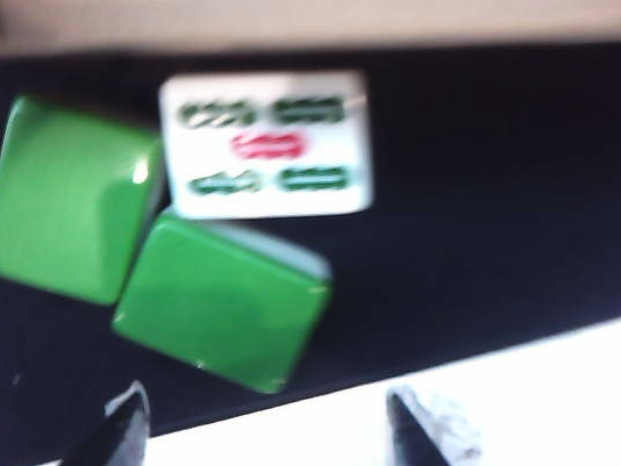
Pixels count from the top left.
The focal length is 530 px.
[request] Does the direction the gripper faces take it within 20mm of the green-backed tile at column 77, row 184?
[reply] Nope
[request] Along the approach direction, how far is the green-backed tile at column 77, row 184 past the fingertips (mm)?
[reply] 41
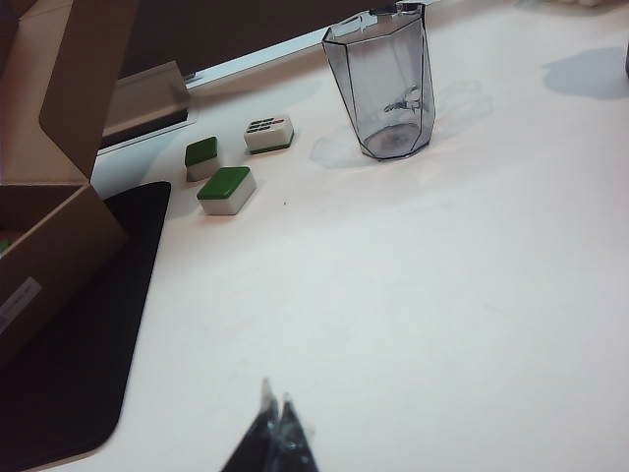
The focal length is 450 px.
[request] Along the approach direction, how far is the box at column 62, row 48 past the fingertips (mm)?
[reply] 284
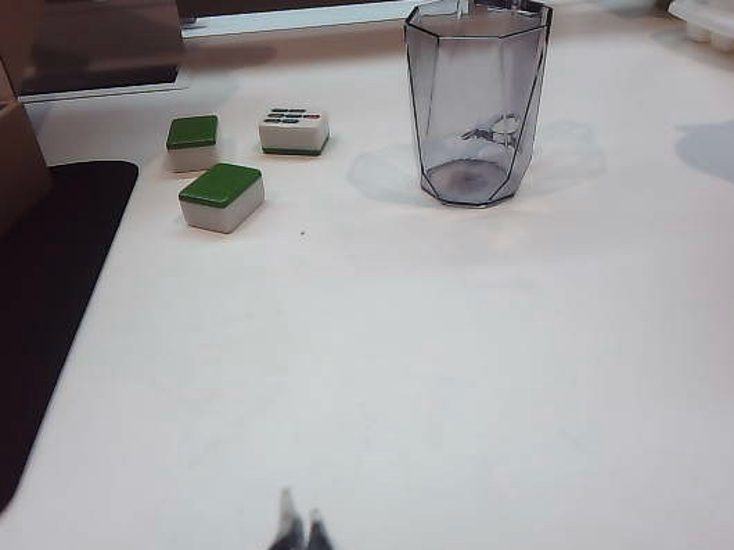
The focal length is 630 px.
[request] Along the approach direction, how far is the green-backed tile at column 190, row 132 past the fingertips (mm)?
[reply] 366
